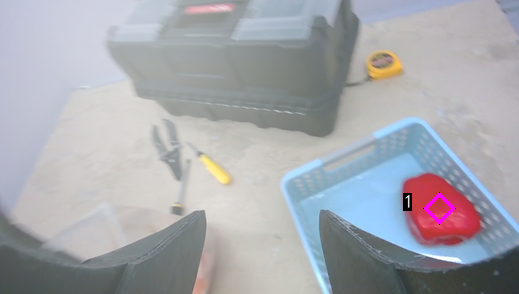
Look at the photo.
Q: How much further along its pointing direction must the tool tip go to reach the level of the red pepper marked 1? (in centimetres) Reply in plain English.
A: In the pointing direction, the distance still to close between the jaws and the red pepper marked 1 is 9.8cm.
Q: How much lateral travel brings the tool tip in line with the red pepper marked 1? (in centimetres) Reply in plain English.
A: The lateral offset of the red pepper marked 1 from the gripper fingertips is 21.2cm right.
